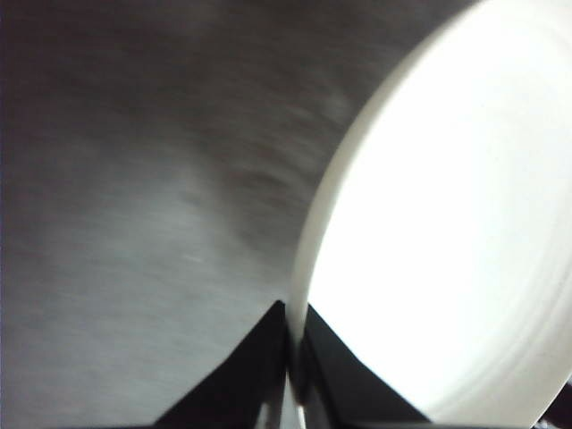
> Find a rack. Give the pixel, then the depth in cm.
No rack in view, so I can't say.
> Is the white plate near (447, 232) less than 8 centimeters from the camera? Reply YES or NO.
NO.
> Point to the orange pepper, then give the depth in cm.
The camera can't see the orange pepper from here.
